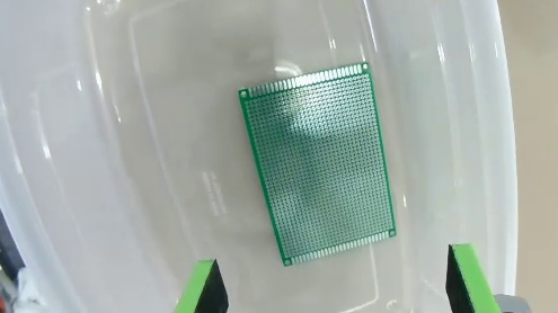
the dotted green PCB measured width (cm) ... 8.0
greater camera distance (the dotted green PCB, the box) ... dotted green PCB
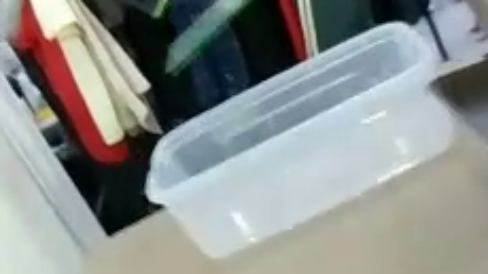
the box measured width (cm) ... 29.0
